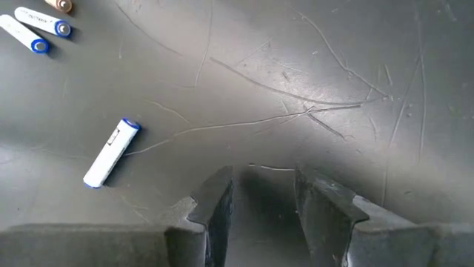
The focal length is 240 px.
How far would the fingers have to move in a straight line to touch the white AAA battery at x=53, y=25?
0.165 metres
